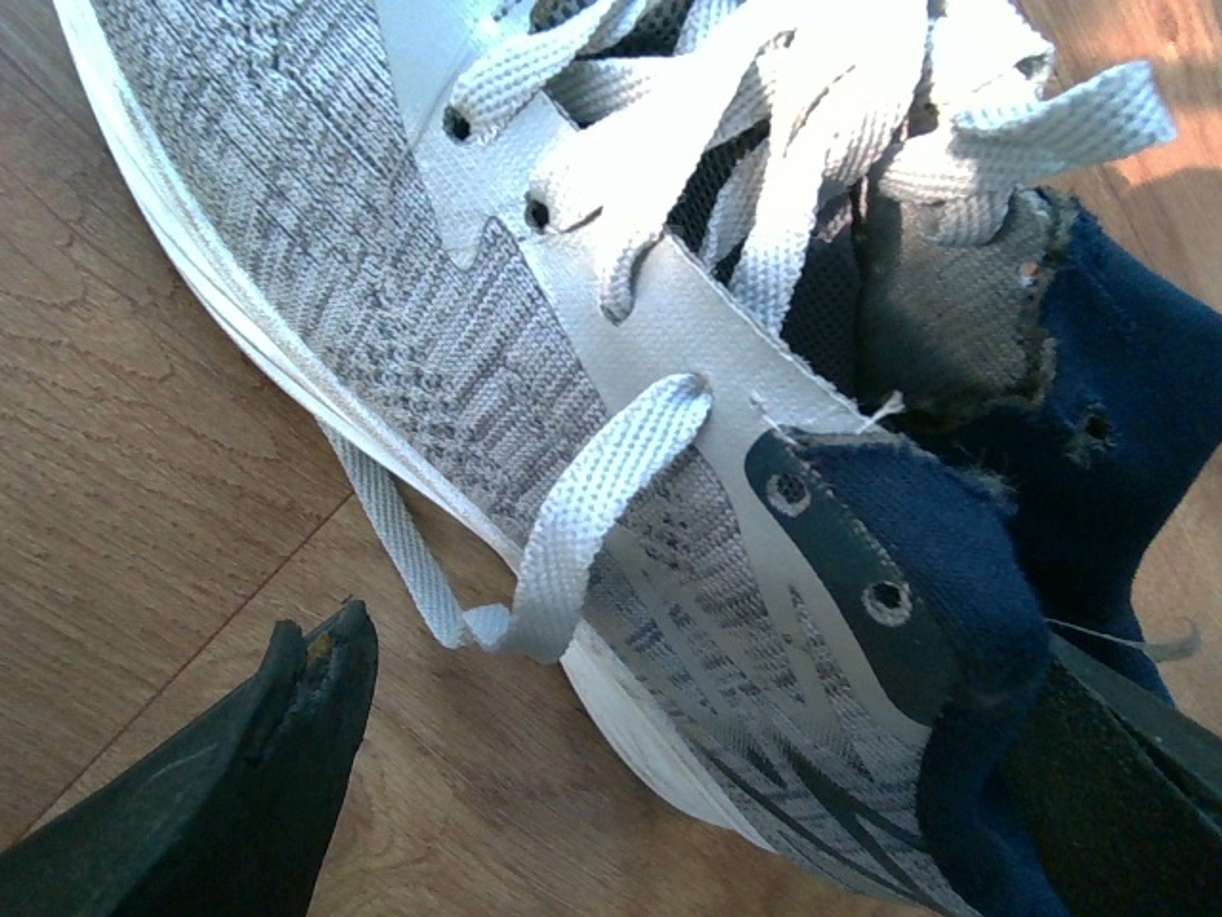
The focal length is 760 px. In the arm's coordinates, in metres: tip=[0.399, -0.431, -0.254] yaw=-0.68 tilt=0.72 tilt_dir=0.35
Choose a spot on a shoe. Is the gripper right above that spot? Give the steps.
Shoe: at (384, 251)
Where the gripper would land: (677, 628)
Error right in the picture ~ -0.039 m
Error up in the picture ~ 0.048 m
Picture right, in the arm's axes = (cos(yaw), sin(yaw)) = (cos(-0.68), sin(-0.68)) = (0.778, -0.629)
Picture up, in the arm's axes = (-sin(yaw), cos(yaw)) = (0.629, 0.778)
Move = error right * picture right + error up * picture up = -0.039 * (0.778, -0.629) + 0.048 * (0.629, 0.778) = (0.000, 0.062) m
New position = tip + move = (0.399, -0.431) + (0.000, 0.062) = (0.399, -0.369) m
Distance to move = sqrt(0.000**2 + 0.062**2) = 0.062 m
Lined up (within 0.02 m)? 0.062 >= 0.02, so no
